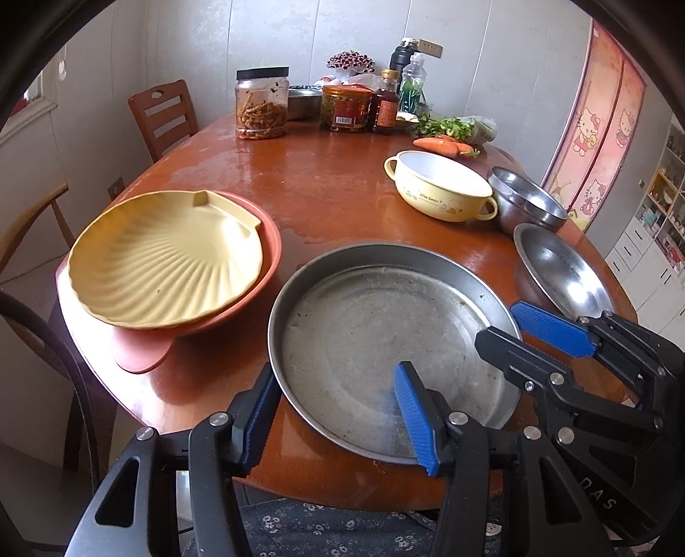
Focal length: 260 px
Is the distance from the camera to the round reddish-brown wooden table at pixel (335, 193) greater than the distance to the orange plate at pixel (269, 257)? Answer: Yes
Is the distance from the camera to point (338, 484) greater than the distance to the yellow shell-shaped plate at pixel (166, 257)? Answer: No
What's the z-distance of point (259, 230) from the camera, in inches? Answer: I'd say 7.1 inches.
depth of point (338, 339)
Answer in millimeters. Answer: Its depth is about 144 millimeters.
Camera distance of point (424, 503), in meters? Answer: It's about 0.098 meters away.
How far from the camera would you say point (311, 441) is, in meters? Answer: Looks like 0.116 meters.
